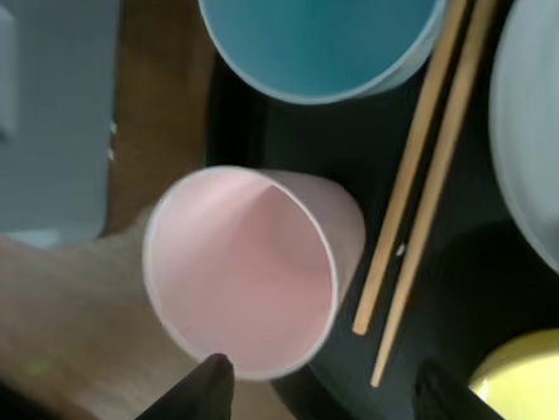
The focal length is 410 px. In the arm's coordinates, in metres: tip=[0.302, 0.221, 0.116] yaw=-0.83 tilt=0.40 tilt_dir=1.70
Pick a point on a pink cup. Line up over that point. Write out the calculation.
Pink cup: pixel (254, 239)
Going straight down, the gripper lands at: (398, 250)
Error right in the picture ≈ -0.061 m
Error up in the picture ≈ 0.009 m
Picture right, in the arm's axes = (cos(yaw), sin(yaw)) = (cos(-0.83), sin(-0.83)) = (0.675, -0.738)
Picture up, in the arm's axes = (-sin(yaw), cos(yaw)) = (0.738, 0.675)
Move = error right * picture right + error up * picture up = -0.061 * (0.675, -0.738) + 0.009 * (0.738, 0.675) = (-0.035, 0.051) m
New position = tip + move = (0.302, 0.221) + (-0.035, 0.051) = (0.267, 0.272) m
Length of the move = sqrt((-0.035)^2 + 0.051^2) = 0.062 m
Lined up already (within 0.02 m)? 0.062 >= 0.02, so no
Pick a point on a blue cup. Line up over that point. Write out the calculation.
Blue cup: pixel (286, 55)
Going straight down, the gripper lands at: (398, 250)
Error right in the picture ≈ -0.033 m
Error up in the picture ≈ 0.083 m
Picture right, in the arm's axes = (cos(yaw), sin(yaw)) = (cos(-0.83), sin(-0.83)) = (0.675, -0.738)
Picture up, in the arm's axes = (-sin(yaw), cos(yaw)) = (0.738, 0.675)
Move = error right * picture right + error up * picture up = -0.033 * (0.675, -0.738) + 0.083 * (0.738, 0.675) = (0.039, 0.080) m
New position = tip + move = (0.302, 0.221) + (0.039, 0.080) = (0.341, 0.301) m
Length of the move = sqrt(0.039^2 + 0.080^2) = 0.089 m
Lined up already (within 0.02 m)? 0.089 >= 0.02, so no
